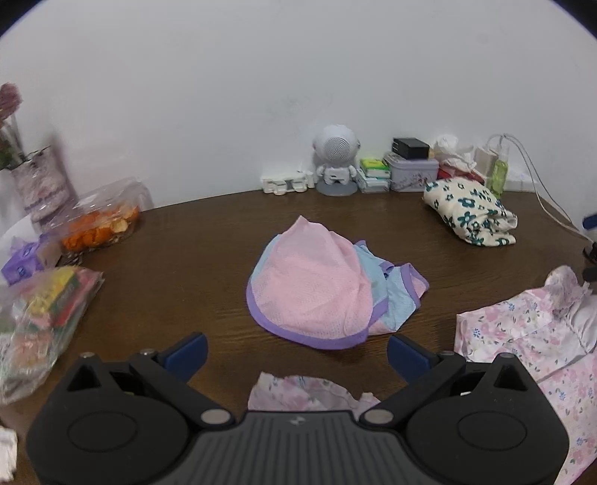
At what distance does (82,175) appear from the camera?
19.25 inches

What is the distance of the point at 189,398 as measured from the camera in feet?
0.218

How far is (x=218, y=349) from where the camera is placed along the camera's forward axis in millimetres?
277

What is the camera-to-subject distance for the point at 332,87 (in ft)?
1.436

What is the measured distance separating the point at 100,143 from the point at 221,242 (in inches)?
15.65

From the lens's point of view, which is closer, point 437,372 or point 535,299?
point 437,372

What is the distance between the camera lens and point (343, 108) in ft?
1.529

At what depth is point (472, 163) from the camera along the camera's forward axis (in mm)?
479

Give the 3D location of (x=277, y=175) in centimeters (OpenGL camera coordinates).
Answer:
(-4.4, 18.9, -53.8)

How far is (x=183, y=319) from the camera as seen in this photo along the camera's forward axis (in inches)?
12.24

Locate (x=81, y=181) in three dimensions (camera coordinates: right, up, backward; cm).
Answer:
(-53.1, 21.4, -49.8)

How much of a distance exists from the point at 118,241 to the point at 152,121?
0.827 feet

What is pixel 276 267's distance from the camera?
1.057ft

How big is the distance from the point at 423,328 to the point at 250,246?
26.5 centimetres

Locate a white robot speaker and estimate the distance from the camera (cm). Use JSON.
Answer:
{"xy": [337, 160], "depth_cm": 47.5}

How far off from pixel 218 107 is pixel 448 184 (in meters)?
0.440

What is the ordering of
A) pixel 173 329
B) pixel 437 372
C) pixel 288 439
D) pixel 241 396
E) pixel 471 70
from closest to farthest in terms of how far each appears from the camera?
pixel 288 439 < pixel 437 372 < pixel 241 396 < pixel 173 329 < pixel 471 70

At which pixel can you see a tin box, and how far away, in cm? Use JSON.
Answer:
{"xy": [410, 172], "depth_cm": 48.2}
